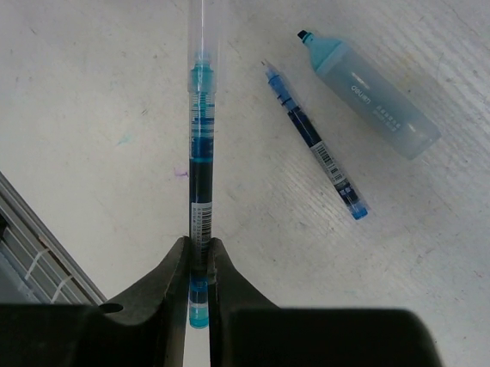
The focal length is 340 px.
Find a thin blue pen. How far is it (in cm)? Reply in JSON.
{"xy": [351, 198], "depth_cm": 22.1}
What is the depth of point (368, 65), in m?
0.19
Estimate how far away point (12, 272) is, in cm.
46.3
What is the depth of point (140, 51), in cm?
27.0
